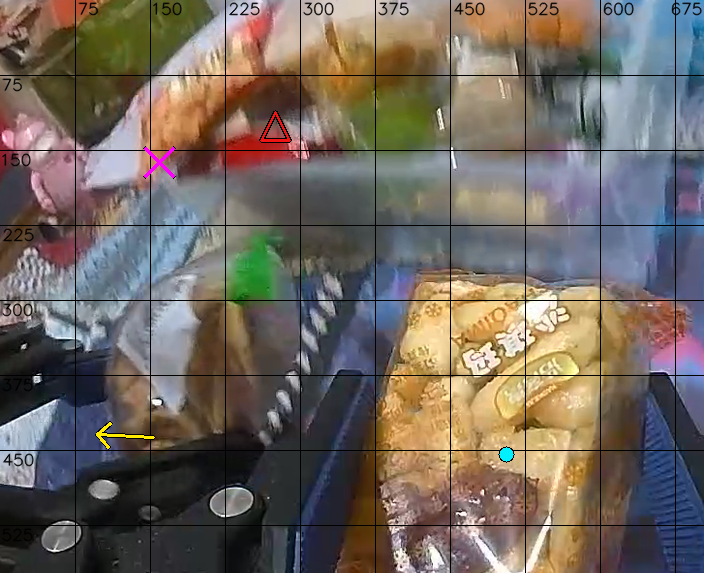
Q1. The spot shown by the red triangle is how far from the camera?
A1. Somewhere near 25.8 cm.

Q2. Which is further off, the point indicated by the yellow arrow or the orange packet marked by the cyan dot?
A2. The point indicated by the yellow arrow, it's more distant.

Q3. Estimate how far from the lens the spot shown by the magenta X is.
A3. About 27.3 cm from the camera.

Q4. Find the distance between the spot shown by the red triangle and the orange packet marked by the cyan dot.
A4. Just about 19.8 cm.

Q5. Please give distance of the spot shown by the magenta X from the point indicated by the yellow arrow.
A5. About 15.1 cm.

